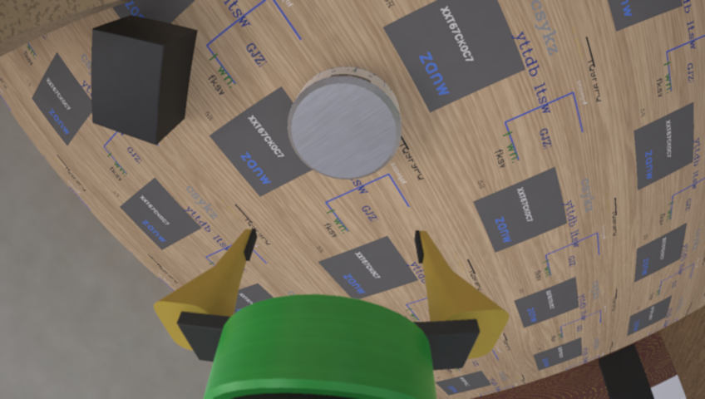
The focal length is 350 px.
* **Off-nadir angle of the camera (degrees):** 37°
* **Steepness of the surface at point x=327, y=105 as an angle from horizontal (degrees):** 0°
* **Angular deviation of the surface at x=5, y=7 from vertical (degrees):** 0°
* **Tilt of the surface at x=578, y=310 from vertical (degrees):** 90°
